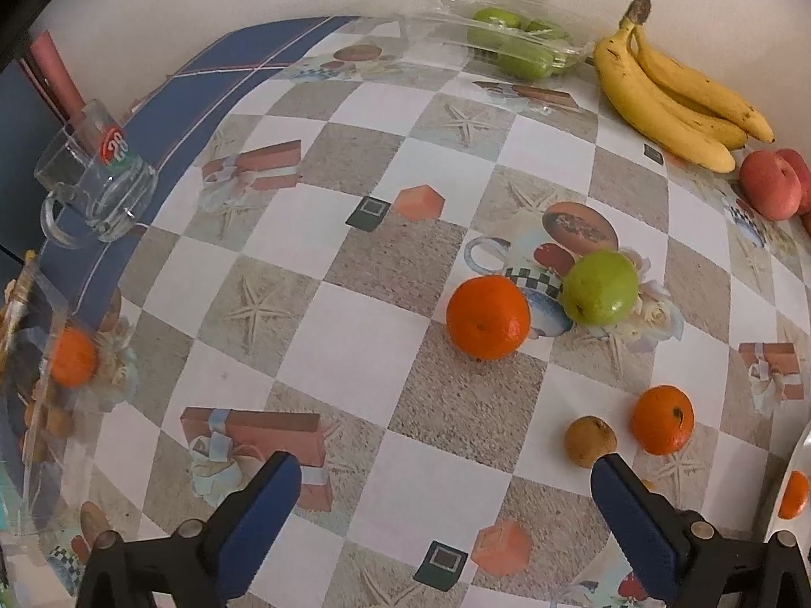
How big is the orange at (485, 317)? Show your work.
True span ≈ 3.9 cm
Opposite edges: (446, 317), (530, 317)
Span in the image = 530 - 446 = 84 px
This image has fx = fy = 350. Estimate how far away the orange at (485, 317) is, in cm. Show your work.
Distance from the camera = focal length × true span / span in the image = 350 × 3.9 / 84 = 16.2 cm
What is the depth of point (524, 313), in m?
0.158
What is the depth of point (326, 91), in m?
0.232
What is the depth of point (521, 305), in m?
0.157
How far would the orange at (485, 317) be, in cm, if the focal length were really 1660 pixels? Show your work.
Distance from the camera = focal length × true span / span in the image = 1660 × 3.9 / 84 = 77.1 cm
